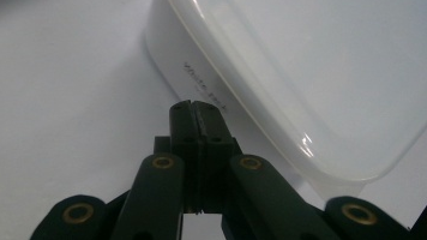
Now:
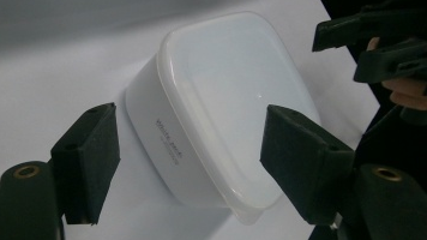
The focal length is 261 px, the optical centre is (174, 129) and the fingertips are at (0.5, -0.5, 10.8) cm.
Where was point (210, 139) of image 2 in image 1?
[263, 84]
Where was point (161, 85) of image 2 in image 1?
[179, 20]
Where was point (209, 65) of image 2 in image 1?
out of view
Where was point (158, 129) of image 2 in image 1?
[190, 75]
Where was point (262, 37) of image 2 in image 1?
out of view
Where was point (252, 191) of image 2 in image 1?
[343, 153]
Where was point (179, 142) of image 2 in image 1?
[218, 91]
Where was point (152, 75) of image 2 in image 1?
[166, 7]
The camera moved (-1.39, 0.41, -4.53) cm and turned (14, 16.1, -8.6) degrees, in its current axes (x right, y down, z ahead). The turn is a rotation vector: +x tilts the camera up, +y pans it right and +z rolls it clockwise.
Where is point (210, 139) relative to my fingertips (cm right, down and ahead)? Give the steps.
In image 1: (263, 84)
Lens distortion: small
Without the rotation = (263, 84) rotated by (-14, -16.1, 8.6) degrees = (187, 157)
Shift in x = 187 - 210 = -23 px
Pixels from centre = 187 - 174 = 13 px
Depth = (focal length * move right - pixels from centre * move ahead) / shift = (261 * (-1.39) - 13 * (-4.53)) / (-23) = (-362.79 - (-58.89)) / (-23) = -303.9 / (-23) = 13.2 cm
Right of the camera = (x - centre x) * depth / focal length = (210 - 174) * 13.2 / 261 = 1.8 cm
Down from the camera = (y - centre y) * depth / focal length = (139 - 129) * 13.2 / 261 = 0.5 cm
Offset = (right, down, depth) - fingertips = (1.8, 0.5, 13.2) - (0.5, -0.5, 10.8) = (1.3, 1.0, 2.4) cm
Between the fingers? no
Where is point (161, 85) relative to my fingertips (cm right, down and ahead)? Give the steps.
In image 1: (179, 20)
Lens distortion: small
Without the rotation = (179, 20) rotated by (-14, -16.1, 8.6) degrees = (117, 84)
Shift in x = 117 - 161 = -44 px
Pixels from centre = 117 - 174 = -57 px
Depth = (focal length * move right - pixels from centre * move ahead) / shift = (261 * (-1.39) - (-57) * (-4.53)) / (-44) = (-362.79 - 258.21) / (-44) = -621 / (-44) = 14.1 cm
Right of the camera = (x - centre x) * depth / focal length = (161 - 174) * 14.1 / 261 = -0.7 cm
Down from the camera = (y - centre y) * depth / focal length = (85 - 129) * 14.1 / 261 = -2.4 cm
Offset = (right, down, depth) - fingertips = (-0.7, -2.4, 14.1) - (0.5, -0.5, 10.8) = (-1.2, -1.9, 3.3) cm
Between the fingers? no
